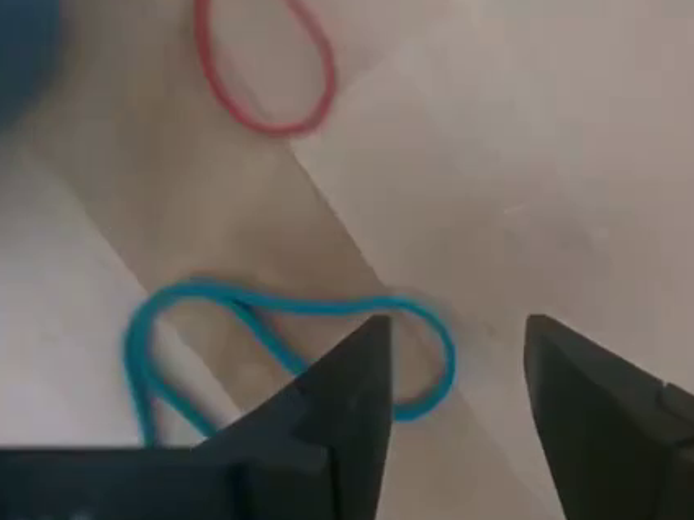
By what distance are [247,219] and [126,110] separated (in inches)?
1.39

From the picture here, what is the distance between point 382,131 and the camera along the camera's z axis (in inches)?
4.65

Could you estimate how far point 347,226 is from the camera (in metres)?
0.12

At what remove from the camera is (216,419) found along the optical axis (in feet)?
0.44

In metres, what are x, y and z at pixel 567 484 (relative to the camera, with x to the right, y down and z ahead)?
(0.036, 0.037, 0.083)

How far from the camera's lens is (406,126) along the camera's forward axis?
0.385 ft

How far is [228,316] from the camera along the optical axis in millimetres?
129

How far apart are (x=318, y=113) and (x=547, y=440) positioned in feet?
0.27

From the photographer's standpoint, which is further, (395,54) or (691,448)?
(395,54)

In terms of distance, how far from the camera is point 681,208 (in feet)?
0.38

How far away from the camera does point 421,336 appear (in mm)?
126

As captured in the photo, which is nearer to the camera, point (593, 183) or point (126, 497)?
point (126, 497)

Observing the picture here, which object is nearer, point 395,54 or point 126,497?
point 126,497

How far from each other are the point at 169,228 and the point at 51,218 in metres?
0.03

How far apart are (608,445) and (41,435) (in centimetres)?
13.2

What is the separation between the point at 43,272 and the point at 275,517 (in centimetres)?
10.5

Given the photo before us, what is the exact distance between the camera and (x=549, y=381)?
8.9 centimetres

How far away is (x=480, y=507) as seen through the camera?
0.435ft

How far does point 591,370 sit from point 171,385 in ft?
0.32

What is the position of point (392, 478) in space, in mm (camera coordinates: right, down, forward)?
(12, 55, 133)

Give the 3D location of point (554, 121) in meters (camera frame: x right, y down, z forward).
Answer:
(0.046, -0.031, 0.114)
